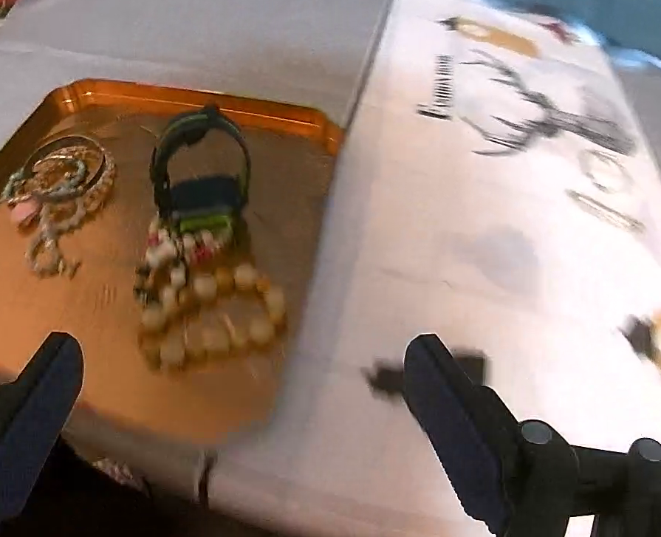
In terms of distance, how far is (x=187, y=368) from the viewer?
0.218 metres

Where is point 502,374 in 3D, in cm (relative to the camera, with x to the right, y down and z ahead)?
(9.7, 6.0, 23.6)

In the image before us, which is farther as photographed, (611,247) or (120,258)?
(611,247)

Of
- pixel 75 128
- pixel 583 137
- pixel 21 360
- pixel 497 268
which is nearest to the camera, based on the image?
pixel 21 360

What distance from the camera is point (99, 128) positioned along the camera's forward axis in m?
0.317

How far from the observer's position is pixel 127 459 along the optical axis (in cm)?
19.2

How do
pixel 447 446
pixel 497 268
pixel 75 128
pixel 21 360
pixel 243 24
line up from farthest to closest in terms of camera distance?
pixel 243 24 → pixel 75 128 → pixel 497 268 → pixel 21 360 → pixel 447 446

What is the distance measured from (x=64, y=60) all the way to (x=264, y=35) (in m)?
0.216

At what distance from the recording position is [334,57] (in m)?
0.406

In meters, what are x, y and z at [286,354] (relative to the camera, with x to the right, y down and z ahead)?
(-0.021, 0.043, 0.225)

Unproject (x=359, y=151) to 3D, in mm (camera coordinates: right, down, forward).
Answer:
(22, -84, 327)

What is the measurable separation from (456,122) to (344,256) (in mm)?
177

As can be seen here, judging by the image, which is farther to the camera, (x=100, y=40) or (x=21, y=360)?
(x=100, y=40)

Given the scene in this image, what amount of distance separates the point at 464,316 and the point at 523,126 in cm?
21.5

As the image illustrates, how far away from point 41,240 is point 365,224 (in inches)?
8.23

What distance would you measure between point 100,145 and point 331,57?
23.4 centimetres

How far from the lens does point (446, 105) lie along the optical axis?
14.85 inches

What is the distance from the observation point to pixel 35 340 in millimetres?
212

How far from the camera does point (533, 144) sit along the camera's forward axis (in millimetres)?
358

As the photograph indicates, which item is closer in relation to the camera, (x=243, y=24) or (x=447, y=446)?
(x=447, y=446)

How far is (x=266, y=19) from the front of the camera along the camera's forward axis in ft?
1.467

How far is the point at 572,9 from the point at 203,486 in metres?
0.698

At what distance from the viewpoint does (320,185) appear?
30.3 cm
